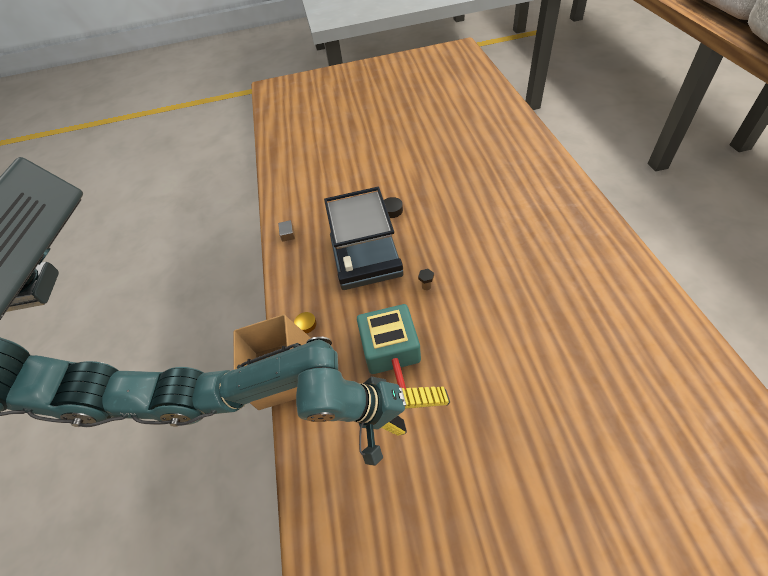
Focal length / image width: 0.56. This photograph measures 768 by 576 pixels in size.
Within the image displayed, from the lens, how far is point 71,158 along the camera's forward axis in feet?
10.708

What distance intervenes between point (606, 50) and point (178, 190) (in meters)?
3.370

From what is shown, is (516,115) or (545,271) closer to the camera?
(545,271)

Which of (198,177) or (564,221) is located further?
(198,177)

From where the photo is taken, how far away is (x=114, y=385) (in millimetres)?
773

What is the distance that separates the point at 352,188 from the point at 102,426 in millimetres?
1504

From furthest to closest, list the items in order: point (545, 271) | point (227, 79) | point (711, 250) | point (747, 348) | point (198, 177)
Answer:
1. point (227, 79)
2. point (198, 177)
3. point (711, 250)
4. point (747, 348)
5. point (545, 271)

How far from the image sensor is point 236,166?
299.5cm

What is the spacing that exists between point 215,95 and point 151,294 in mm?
2077

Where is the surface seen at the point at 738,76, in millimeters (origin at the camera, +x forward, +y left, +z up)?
(3063, -2456, 1466)

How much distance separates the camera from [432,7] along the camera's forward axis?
2.377 m

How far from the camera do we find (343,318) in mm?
1176

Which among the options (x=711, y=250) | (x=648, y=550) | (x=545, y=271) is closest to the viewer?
(x=648, y=550)

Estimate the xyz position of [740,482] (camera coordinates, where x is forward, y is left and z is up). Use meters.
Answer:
(0.848, -0.684, -0.373)

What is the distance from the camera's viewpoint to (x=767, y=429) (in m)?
0.901

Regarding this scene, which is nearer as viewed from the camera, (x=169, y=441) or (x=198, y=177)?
(x=169, y=441)

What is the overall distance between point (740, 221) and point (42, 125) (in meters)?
4.915

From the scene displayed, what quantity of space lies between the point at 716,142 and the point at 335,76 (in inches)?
91.08

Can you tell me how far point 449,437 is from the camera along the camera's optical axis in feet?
3.134

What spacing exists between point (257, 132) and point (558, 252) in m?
1.253

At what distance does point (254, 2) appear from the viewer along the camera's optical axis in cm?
435.0

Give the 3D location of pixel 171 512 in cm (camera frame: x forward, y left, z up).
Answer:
(166.1, 79.9, -84.4)

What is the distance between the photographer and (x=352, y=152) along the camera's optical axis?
5.362ft
